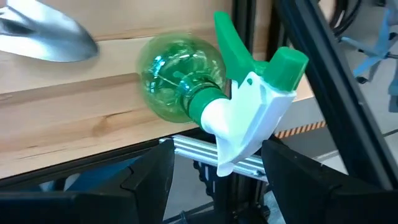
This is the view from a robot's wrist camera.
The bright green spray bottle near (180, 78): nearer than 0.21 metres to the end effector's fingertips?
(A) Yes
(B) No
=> (A)
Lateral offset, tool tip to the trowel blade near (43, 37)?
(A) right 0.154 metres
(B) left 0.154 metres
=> (B)
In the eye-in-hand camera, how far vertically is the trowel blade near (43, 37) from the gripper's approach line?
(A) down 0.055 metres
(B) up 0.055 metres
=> (B)
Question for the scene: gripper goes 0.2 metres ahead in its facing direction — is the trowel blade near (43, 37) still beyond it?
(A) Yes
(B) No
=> (B)
